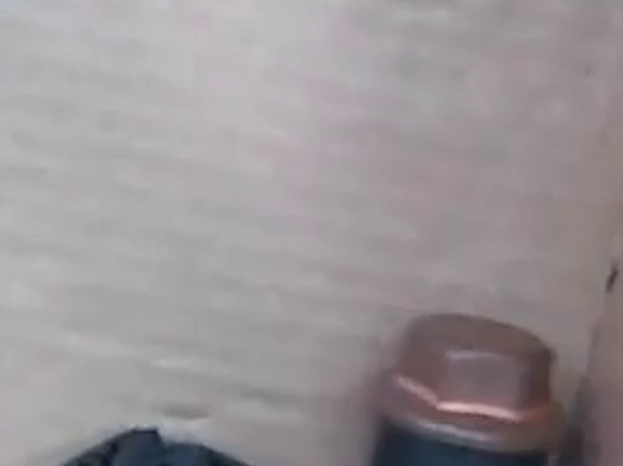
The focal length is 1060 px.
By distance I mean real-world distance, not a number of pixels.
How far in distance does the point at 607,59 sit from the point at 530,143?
12 millimetres

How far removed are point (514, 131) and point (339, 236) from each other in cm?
2.3

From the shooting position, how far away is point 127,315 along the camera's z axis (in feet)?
0.400

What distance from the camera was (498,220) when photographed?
0.400 feet

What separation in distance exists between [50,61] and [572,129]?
2.33 inches

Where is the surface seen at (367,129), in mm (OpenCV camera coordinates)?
(6, -12, 120)

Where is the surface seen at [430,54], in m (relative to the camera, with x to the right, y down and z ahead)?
(0.013, -0.020, 0.119)

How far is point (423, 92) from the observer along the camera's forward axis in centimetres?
12.0

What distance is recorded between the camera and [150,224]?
121 millimetres

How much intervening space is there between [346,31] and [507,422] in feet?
0.151

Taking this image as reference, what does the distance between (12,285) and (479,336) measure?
53mm

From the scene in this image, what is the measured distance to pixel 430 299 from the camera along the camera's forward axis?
0.123 metres

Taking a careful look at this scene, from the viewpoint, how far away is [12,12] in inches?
4.65

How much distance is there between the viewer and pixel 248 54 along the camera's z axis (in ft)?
0.391

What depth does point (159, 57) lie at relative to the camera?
0.391ft

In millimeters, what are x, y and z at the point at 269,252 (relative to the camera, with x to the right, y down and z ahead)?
(-5, 2, 122)

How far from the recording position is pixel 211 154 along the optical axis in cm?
12.0
